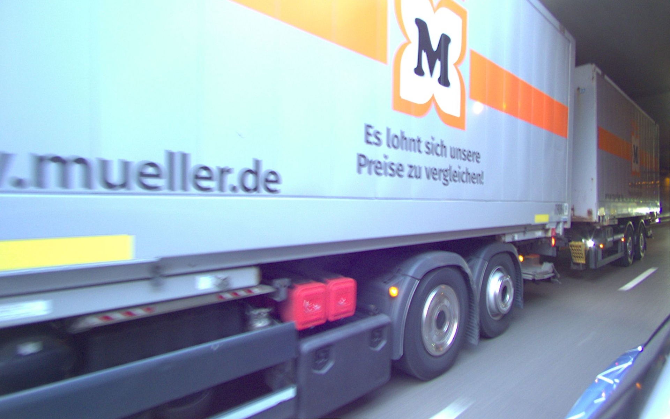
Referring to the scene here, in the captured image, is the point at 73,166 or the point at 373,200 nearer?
the point at 73,166

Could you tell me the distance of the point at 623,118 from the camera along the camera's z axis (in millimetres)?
7526

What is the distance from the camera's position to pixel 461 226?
3.10 m

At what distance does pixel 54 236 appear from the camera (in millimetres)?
1209

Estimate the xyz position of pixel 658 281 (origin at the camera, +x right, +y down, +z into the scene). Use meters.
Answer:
(6.27, 1.40, 6.62)

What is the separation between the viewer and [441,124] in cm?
289

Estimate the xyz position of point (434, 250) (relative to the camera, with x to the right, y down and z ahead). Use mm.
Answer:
(1308, 541, 4359)

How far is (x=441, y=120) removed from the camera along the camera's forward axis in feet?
9.48

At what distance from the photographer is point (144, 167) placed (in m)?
1.38

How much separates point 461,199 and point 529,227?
5.83ft

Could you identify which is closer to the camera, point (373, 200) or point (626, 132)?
point (373, 200)

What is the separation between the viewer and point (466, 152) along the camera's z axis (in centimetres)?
294

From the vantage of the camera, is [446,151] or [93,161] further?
[446,151]

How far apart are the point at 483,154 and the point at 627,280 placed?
5.80 m

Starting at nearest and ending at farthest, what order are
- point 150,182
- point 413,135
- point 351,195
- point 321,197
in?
1. point 150,182
2. point 321,197
3. point 351,195
4. point 413,135

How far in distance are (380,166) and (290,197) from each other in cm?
82

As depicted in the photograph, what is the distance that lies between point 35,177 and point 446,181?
2666 mm

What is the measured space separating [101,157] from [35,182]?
0.22 meters

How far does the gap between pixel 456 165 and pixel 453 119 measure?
15.2 inches

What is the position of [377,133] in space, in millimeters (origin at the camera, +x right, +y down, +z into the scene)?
(319, -475, 2363)

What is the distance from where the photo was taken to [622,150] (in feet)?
24.4

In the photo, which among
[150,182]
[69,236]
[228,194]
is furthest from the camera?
[228,194]

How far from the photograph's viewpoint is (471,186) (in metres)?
3.23
